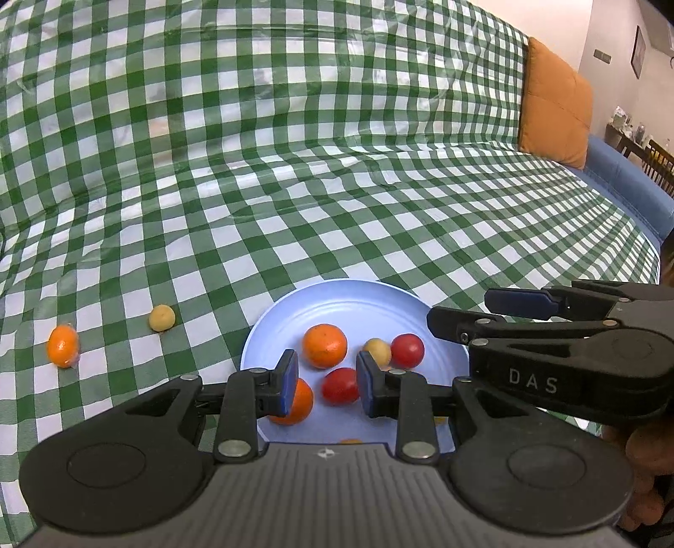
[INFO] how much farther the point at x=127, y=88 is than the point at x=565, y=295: 187 millimetres
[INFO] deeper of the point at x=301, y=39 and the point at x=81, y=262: the point at x=301, y=39
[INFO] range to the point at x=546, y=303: 164 millimetres
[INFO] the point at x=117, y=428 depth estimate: 57 millimetres
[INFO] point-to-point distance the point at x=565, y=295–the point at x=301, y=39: 561 millimetres
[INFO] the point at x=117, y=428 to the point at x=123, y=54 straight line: 519 millimetres
